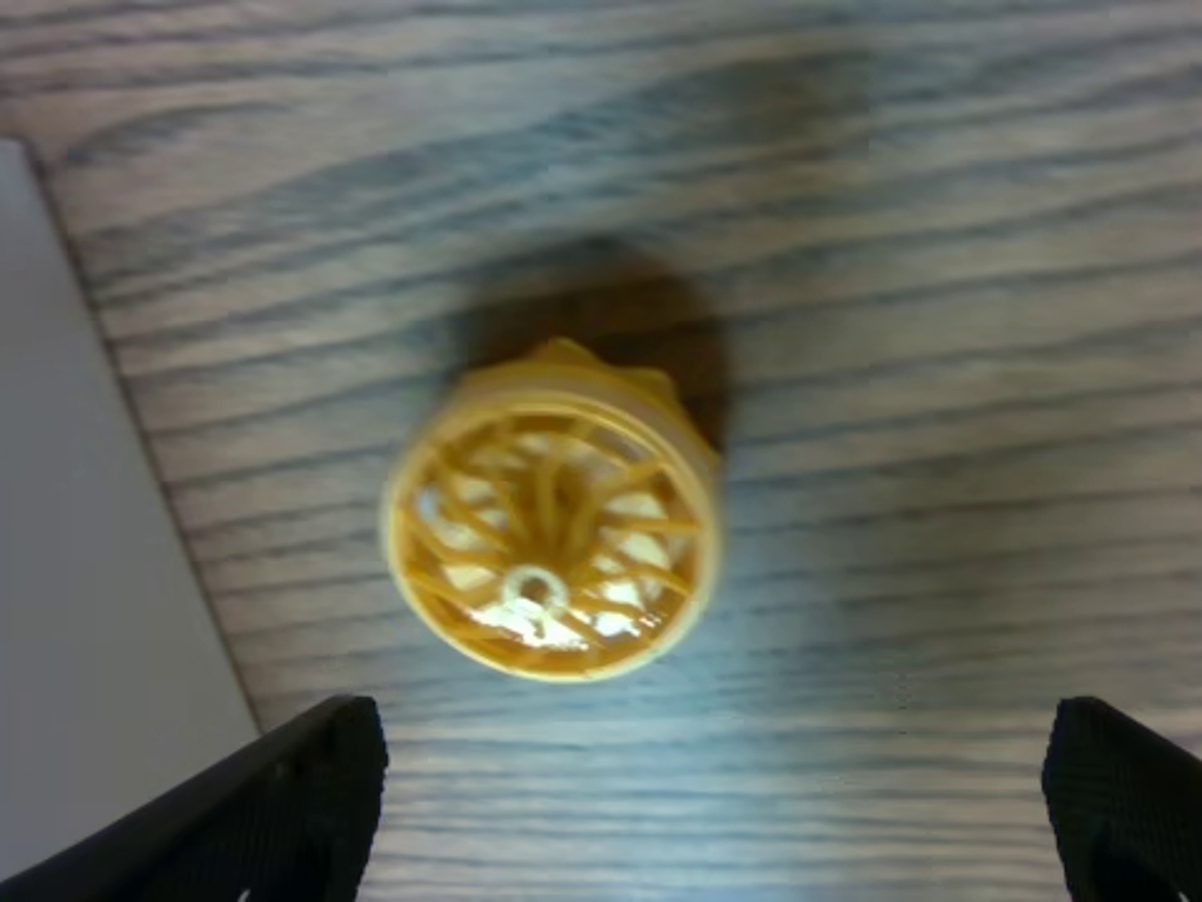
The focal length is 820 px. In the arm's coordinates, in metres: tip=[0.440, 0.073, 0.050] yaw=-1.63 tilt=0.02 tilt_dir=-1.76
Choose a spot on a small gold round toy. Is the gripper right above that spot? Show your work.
Small gold round toy: at (554, 547)
Spot straight below the gripper: (698, 591)
Offset right in the image ≈ -0.020 m
Offset up in the image ≈ 0.012 m
Image right, in the arm's axes = (cos(yaw), sin(yaw)) = (cos(-1.63), sin(-1.63)) = (-0.059, -0.998)
Image up, in the arm's axes = (-sin(yaw), cos(yaw)) = (0.998, -0.059)
Move = offset right × image right + offset up × image up = -0.020 × (-0.059, -0.998) + 0.012 × (0.998, -0.059) = (0.013, 0.019) m
Target = tip + move = (0.440, 0.073) + (0.013, 0.019) = (0.453, 0.092) m
Length of the move = √(0.013² + 0.019²) = 0.023 m
Lined up (within 0.02 m)? 0.023 ≥ 0.02, so no
